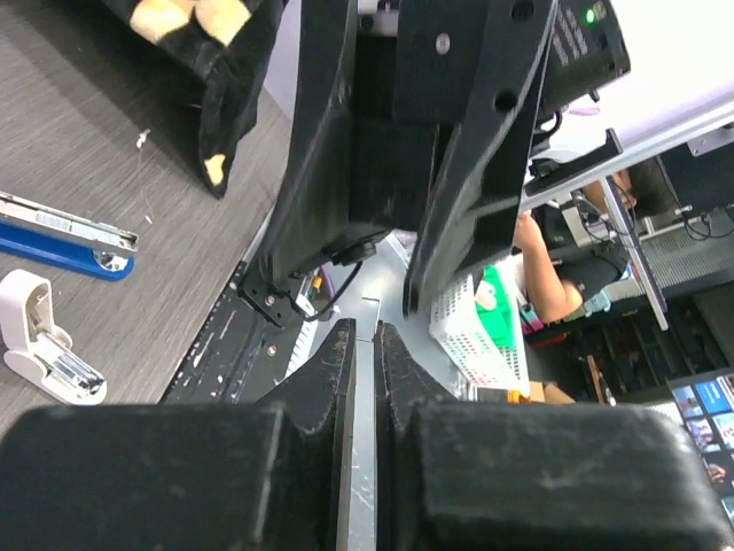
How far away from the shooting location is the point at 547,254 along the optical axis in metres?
1.406

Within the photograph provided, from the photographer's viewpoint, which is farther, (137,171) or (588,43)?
(137,171)

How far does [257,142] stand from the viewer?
605 millimetres

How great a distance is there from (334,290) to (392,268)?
0.701ft

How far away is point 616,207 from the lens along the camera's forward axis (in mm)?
879

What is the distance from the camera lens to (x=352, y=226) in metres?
0.205

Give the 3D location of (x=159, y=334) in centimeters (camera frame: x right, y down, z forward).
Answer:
(-17.5, 4.8, 37.8)

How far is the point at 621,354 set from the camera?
16.626 feet

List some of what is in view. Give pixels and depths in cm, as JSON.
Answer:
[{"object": "stapler", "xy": [63, 235], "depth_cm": 31.4}]

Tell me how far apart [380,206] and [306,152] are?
45mm

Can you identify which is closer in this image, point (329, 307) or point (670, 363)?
point (329, 307)

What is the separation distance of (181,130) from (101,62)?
0.093 meters

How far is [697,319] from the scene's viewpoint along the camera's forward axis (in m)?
4.800

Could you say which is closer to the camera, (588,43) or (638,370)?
(588,43)

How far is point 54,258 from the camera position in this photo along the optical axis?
1.053ft

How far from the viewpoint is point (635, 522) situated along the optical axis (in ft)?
0.097

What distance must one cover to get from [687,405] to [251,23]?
12.983ft

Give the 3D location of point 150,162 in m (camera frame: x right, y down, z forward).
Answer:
(-0.212, -0.112, 0.438)
